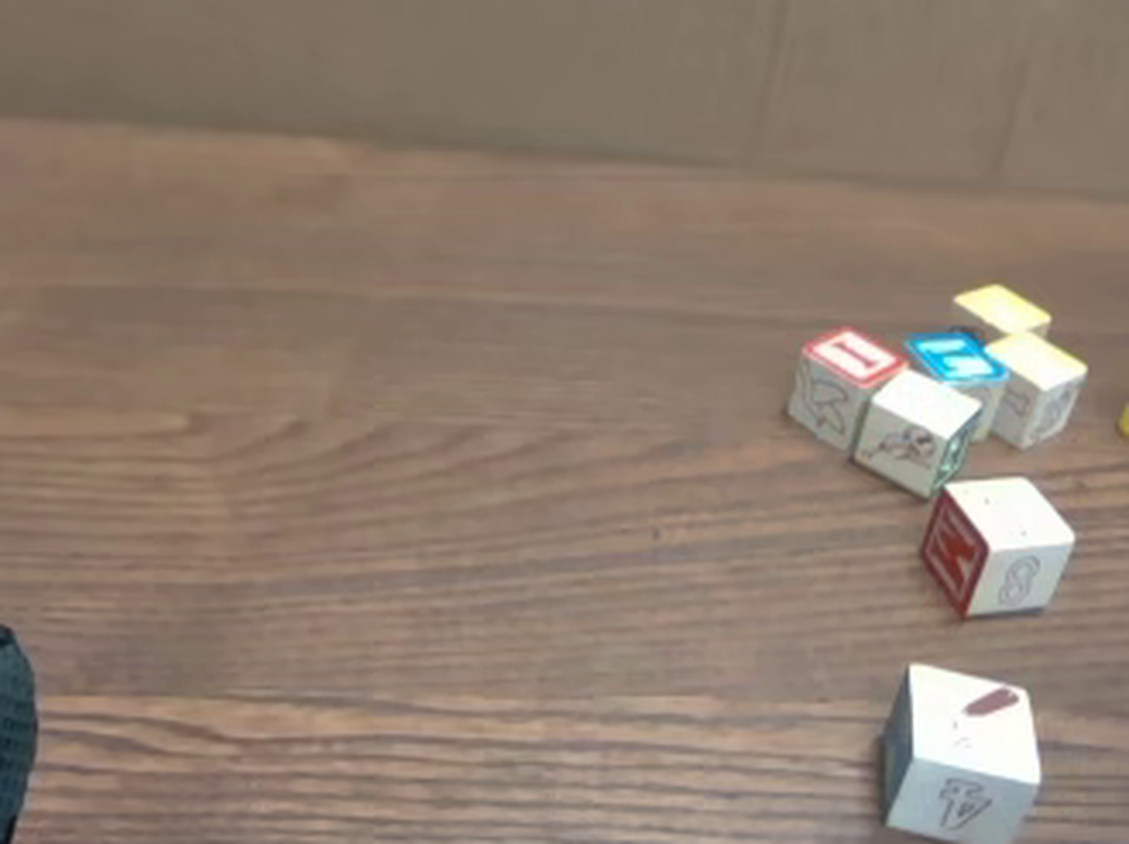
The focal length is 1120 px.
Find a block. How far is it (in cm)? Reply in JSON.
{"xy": [962, 773], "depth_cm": 26.3}
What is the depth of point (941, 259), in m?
0.561
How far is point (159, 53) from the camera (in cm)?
58.5
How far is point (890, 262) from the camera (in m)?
0.554
